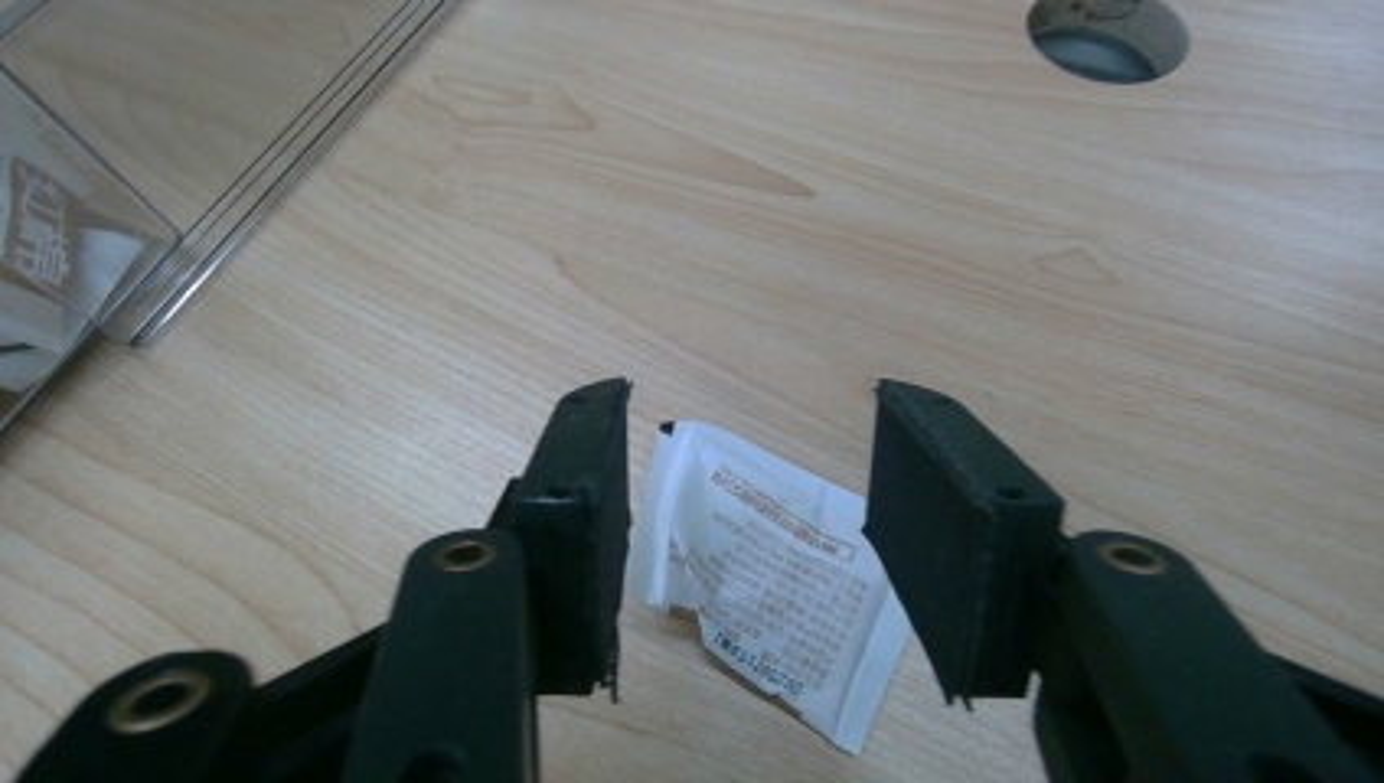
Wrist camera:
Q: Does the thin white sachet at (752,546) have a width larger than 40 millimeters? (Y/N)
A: Y.
